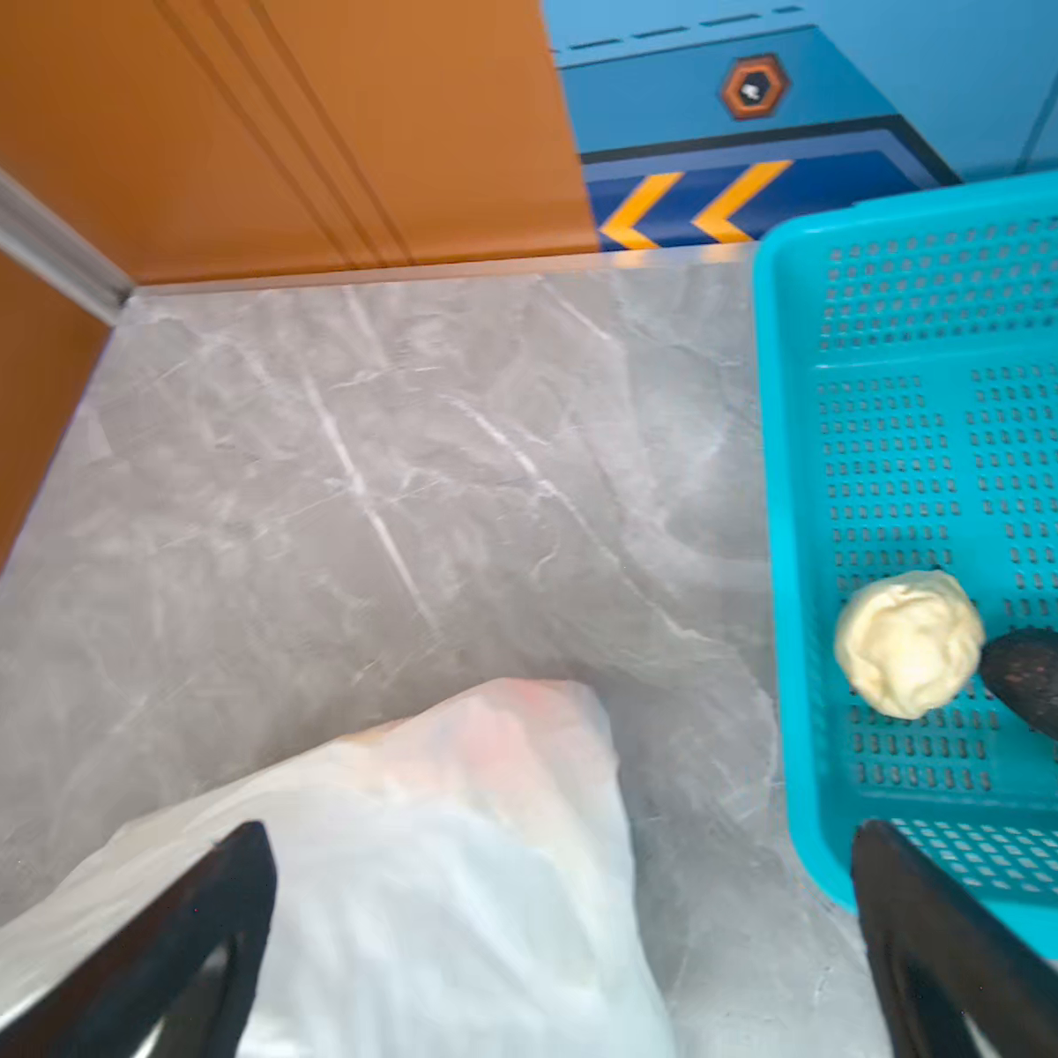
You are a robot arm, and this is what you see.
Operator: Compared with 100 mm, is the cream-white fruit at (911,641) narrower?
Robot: yes
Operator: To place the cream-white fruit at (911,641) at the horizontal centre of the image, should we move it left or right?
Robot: left
